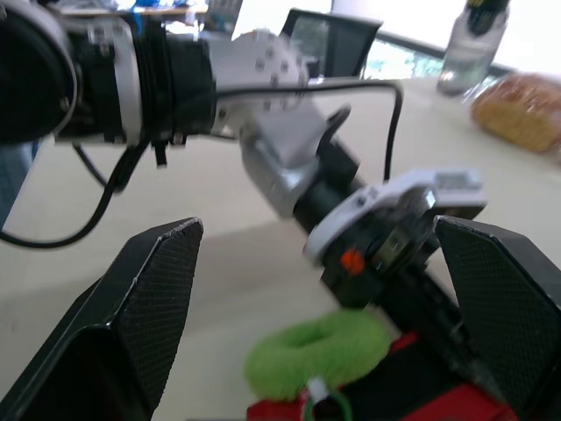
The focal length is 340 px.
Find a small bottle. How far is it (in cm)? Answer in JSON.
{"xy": [479, 26], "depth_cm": 57.5}
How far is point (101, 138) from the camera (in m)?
0.190
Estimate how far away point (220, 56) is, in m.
0.213
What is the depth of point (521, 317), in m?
0.065
